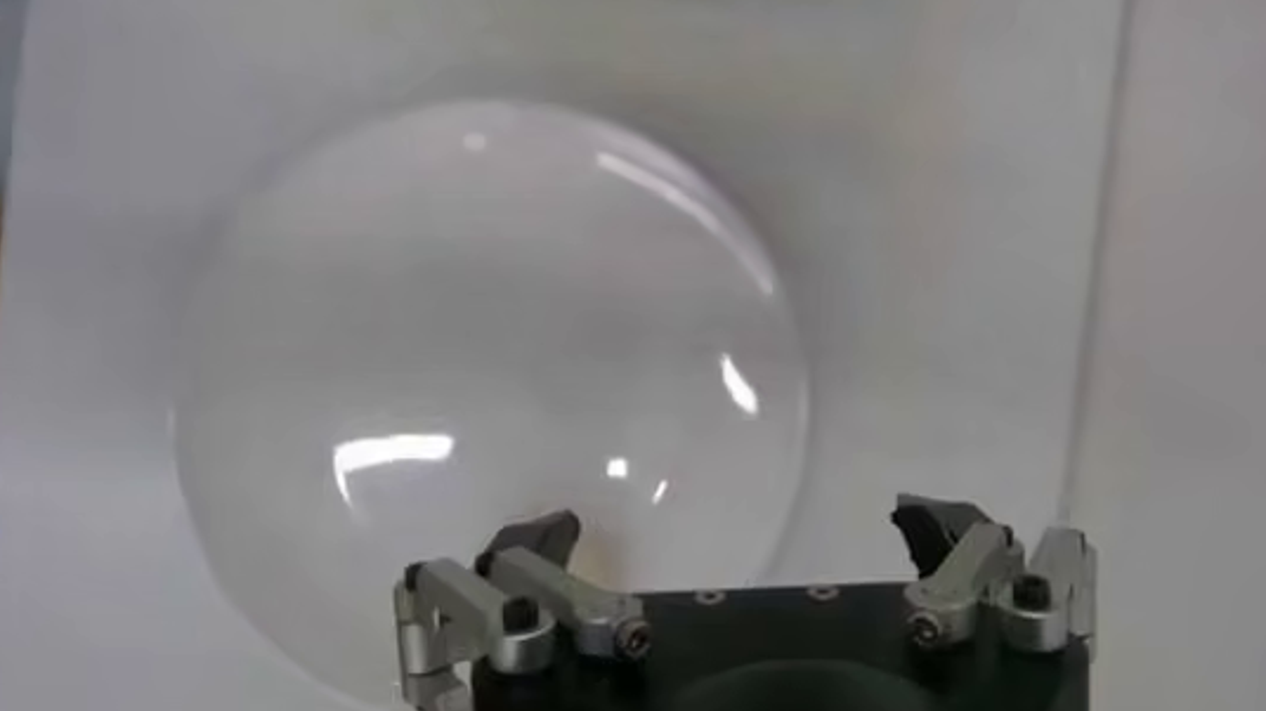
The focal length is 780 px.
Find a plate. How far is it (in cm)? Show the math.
Pixel: (492, 390)
Edge pixels: (180, 467), (783, 285)
Span in pixels = √((783 - 180)² + (467 - 285)²) = 630 px
Physical span ≈ 31.0 cm
Distance = focal length · physical span / span in pixels = 780 · 31.0 / 630 = 38.4 cm
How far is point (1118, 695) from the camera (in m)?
0.49
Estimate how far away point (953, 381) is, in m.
0.47
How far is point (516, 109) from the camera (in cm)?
39.4
